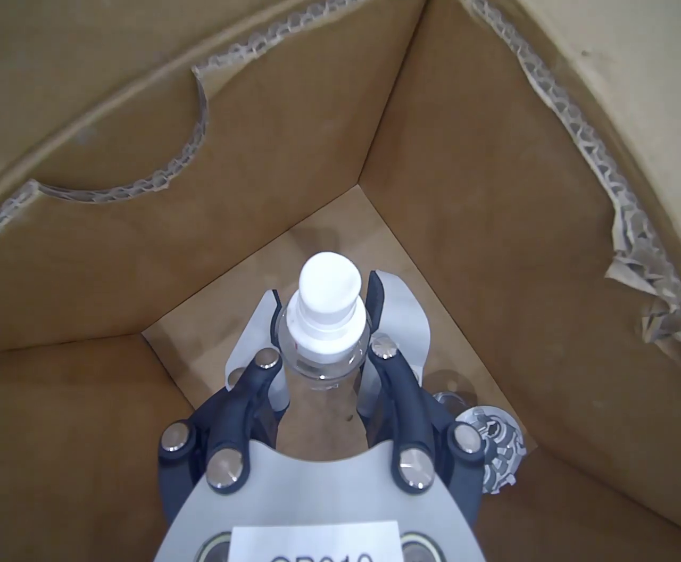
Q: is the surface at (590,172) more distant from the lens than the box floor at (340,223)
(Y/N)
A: N
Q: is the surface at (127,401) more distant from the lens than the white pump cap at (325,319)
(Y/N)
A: Y
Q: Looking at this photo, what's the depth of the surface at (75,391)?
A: 126 millimetres
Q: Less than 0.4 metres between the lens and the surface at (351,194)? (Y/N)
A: Y
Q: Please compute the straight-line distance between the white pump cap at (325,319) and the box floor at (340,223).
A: 160 millimetres
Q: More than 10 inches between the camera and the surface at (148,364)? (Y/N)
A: N
